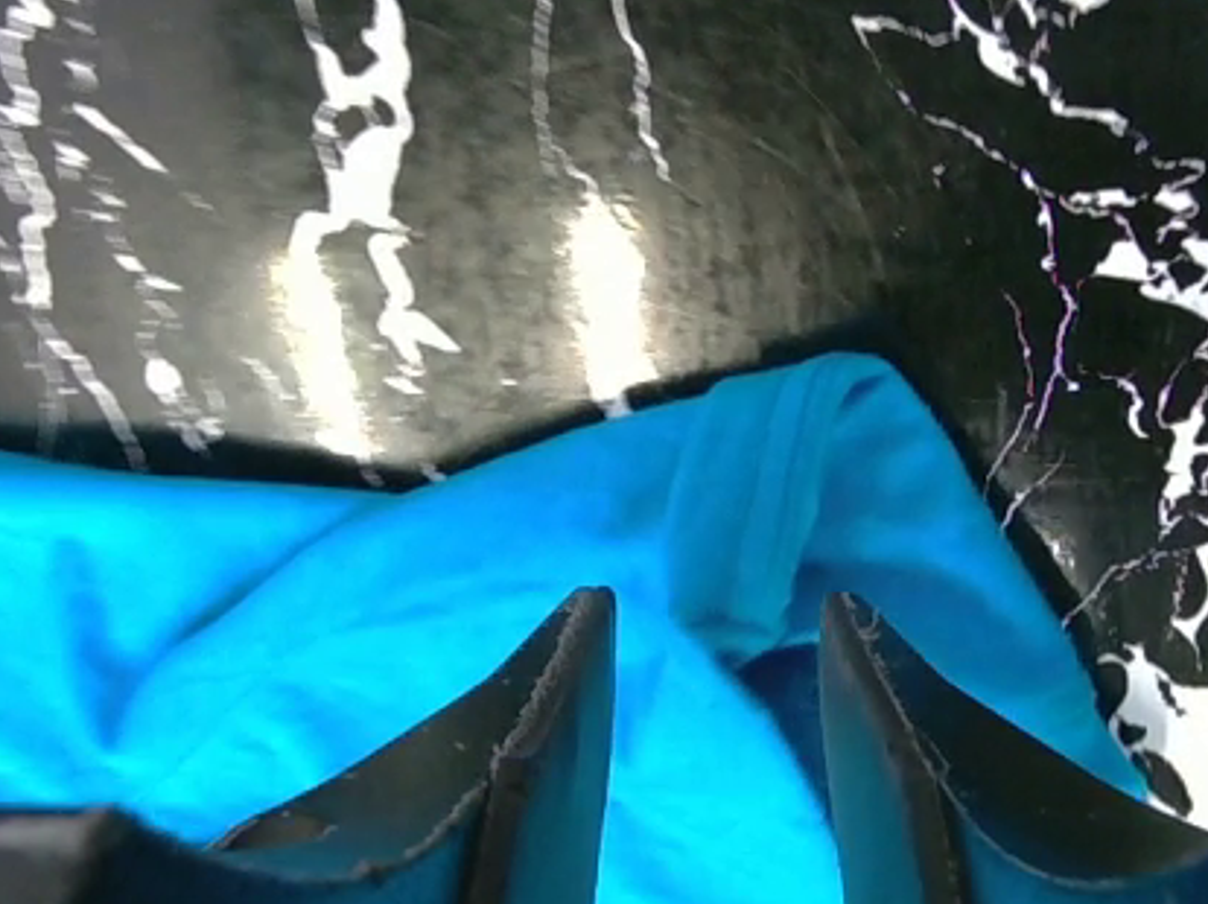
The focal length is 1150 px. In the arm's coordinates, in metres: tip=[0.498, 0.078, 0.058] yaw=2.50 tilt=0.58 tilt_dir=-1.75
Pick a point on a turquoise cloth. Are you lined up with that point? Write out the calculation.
Turquoise cloth: pixel (36, 634)
Going straight down, the gripper lands at: (766, 531)
Error right in the image: about -0.155 m
Error up in the image: about -0.042 m
Image right, in the arm's axes = (cos(yaw), sin(yaw)) = (cos(2.50), sin(2.50)) = (-0.801, 0.598)
Image up, in the arm's axes = (-sin(yaw), cos(yaw)) = (-0.598, -0.801)
Move = error right * image right + error up * image up = -0.155 * (-0.801, 0.598) + (-0.042) * (-0.598, -0.801) = (0.149, -0.059) m
New position = tip + move = (0.498, 0.078) + (0.149, -0.059) = (0.647, 0.019) m
Length of the move = sqrt(0.149^2 + (-0.059)^2) = 0.160 m
Lined up (within 0.02 m)? 0.160 >= 0.02, so no
